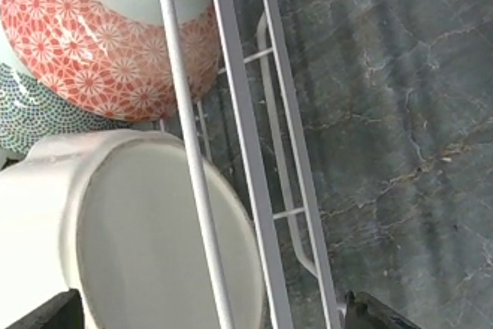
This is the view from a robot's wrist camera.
<question>how much further does the gripper need to advance to be level with the white scalloped bowl seen at <91, 217>
In cm, please. Tell me briefly.</question>
<answer>I'd say 6.3 centimetres.</answer>
<question>How far do the fingertips need to slide left or right to match up with the white scalloped bowl seen at <91, 217> in cm? Tell me briefly.</question>
<answer>4.5 centimetres to the left, approximately.</answer>
